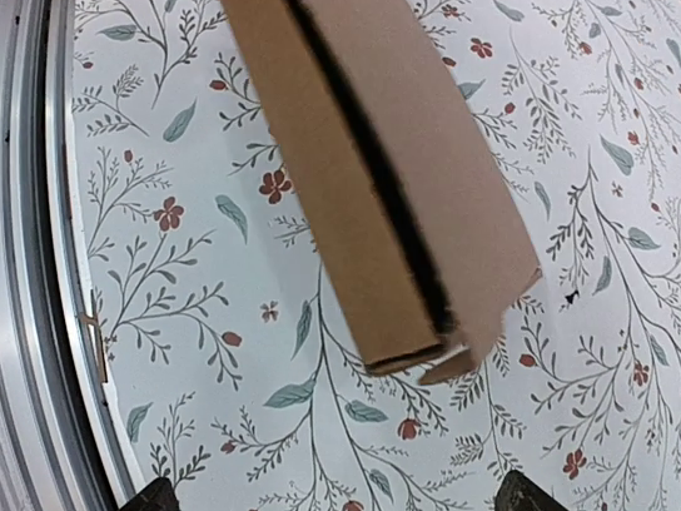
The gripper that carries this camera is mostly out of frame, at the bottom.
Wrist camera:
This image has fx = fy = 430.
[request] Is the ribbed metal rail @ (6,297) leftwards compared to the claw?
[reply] Yes.
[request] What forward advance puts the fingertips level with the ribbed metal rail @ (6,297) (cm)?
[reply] 13.7
